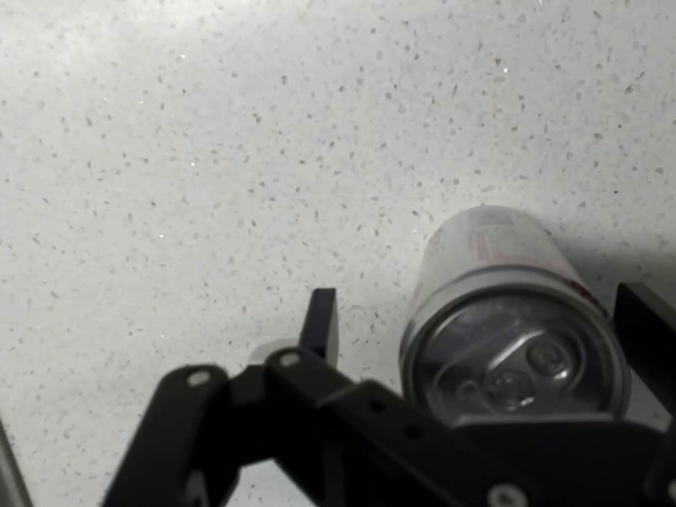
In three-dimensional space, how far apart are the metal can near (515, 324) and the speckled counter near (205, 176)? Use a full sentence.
A straight line from the metal can near (515, 324) to the speckled counter near (205, 176) would be 16.1cm long.
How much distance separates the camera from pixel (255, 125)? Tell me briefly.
The distance from the camera to pixel (255, 125) is 22.7cm.
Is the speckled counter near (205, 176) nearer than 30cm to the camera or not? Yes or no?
yes
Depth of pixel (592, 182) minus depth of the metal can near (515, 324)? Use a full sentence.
The depth gap between the metal can near (515, 324) and the farther pixel (592, 182) is 7.2cm.
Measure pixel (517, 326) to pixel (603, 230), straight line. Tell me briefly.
The estimated distance from pixel (603, 230) to pixel (517, 326) is 10.3cm.
